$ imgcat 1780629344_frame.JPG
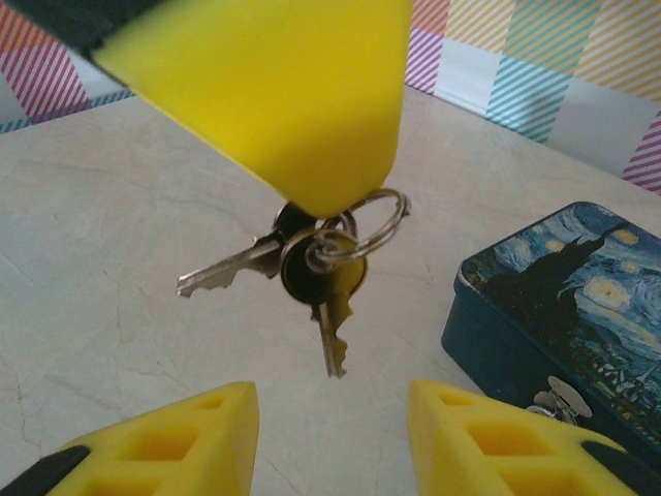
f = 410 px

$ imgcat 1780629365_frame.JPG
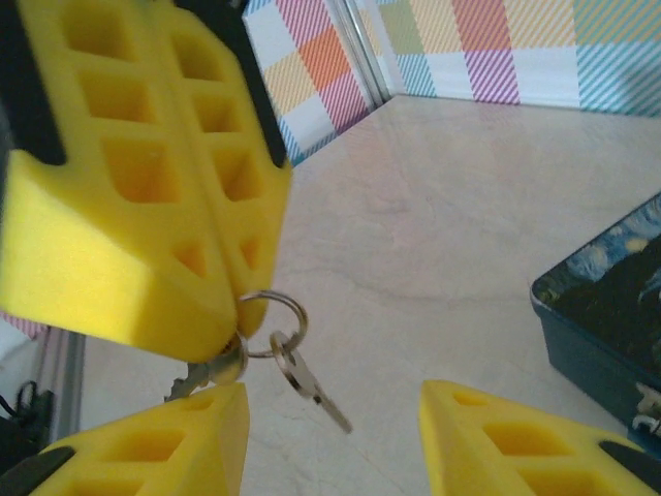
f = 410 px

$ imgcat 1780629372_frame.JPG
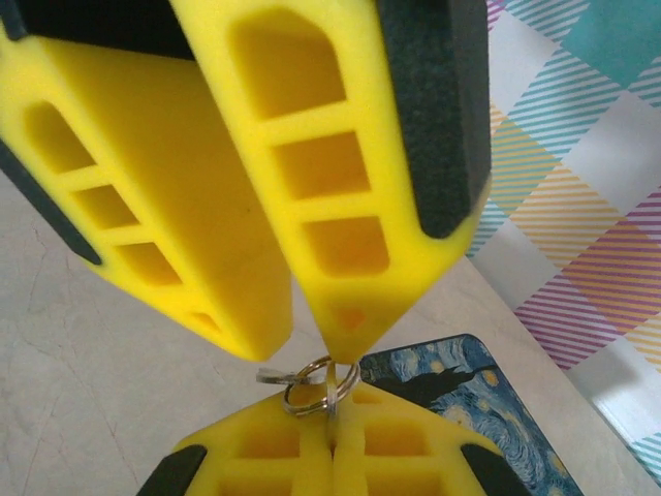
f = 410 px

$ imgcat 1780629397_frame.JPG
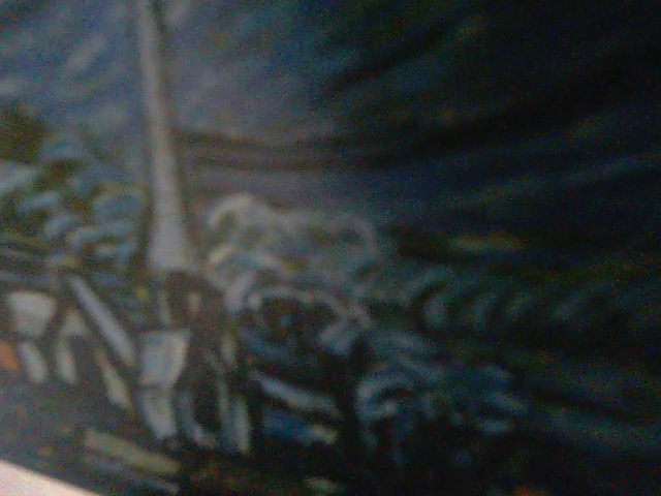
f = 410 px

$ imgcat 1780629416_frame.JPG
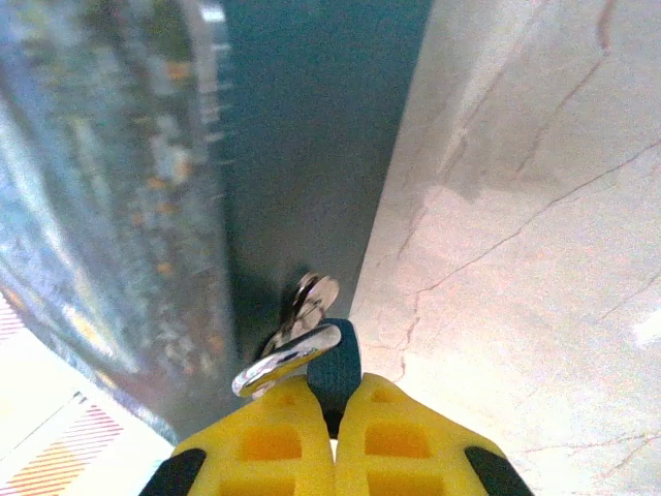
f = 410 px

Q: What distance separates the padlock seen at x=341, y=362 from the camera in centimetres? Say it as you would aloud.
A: nine centimetres
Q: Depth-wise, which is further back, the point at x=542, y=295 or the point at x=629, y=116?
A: the point at x=542, y=295
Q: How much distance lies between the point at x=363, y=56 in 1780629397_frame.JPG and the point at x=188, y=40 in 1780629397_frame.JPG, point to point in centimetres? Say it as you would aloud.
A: four centimetres
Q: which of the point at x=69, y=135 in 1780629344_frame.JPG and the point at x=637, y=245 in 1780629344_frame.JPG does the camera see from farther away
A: the point at x=69, y=135 in 1780629344_frame.JPG
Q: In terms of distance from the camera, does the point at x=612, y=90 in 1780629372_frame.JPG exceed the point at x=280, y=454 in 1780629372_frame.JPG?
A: yep
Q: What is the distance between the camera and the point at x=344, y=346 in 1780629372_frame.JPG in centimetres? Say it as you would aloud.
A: six centimetres
